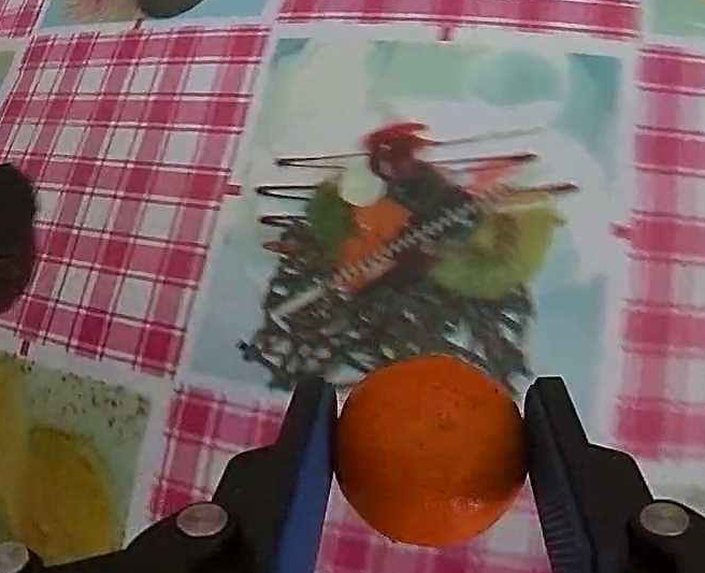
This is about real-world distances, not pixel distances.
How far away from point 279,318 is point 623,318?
0.10 meters

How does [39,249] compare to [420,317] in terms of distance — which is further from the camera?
[39,249]

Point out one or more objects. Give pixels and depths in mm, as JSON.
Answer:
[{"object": "mandarin", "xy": [430, 452], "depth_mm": 109}]

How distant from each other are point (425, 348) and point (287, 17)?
12.7cm

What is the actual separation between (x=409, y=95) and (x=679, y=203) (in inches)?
3.52

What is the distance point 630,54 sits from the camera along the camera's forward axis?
18.4 cm

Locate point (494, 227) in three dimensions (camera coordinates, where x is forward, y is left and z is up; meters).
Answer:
(0.183, -0.040, 0.017)

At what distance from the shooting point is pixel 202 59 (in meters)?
0.23

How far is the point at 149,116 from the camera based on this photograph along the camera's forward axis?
0.23 meters

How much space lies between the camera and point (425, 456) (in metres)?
0.11

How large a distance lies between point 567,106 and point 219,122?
11.4 cm

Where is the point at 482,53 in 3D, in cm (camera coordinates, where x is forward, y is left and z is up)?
(19.7, -4.0, 7.4)

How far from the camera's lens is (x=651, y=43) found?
7.21 inches

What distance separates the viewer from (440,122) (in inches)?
7.71

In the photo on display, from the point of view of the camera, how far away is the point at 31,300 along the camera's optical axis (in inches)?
8.48

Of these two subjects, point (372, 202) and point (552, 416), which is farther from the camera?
point (372, 202)

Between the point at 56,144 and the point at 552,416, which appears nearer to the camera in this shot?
the point at 552,416

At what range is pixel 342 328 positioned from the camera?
0.610ft
